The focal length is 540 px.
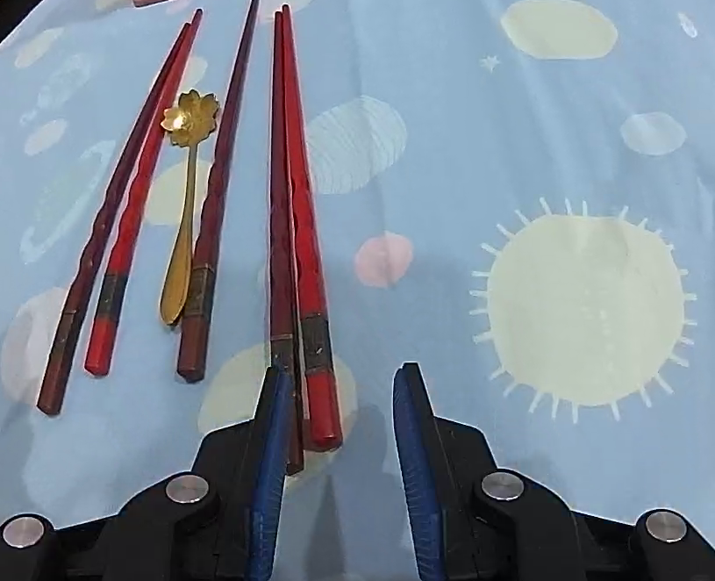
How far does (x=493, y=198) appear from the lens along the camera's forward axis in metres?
0.171

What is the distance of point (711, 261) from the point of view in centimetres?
14.0

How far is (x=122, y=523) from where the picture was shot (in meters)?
0.069

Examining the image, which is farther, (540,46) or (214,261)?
(540,46)

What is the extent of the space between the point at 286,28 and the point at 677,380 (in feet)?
0.773

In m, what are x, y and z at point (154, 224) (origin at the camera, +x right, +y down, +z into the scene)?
(-0.079, -0.025, 0.202)

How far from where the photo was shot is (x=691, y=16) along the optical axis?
7.79 inches

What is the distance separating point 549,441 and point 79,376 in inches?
5.96

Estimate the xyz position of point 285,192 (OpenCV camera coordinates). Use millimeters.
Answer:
(-26, -35, 191)

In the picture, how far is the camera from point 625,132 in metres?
0.172

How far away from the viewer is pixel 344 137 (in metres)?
0.202

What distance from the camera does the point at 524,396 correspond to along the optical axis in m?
0.136

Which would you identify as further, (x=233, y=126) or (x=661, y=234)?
(x=233, y=126)

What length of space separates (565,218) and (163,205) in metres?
0.150

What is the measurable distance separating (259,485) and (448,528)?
3.1cm

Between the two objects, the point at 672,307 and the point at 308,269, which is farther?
the point at 308,269

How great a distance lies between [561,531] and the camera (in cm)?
6.9
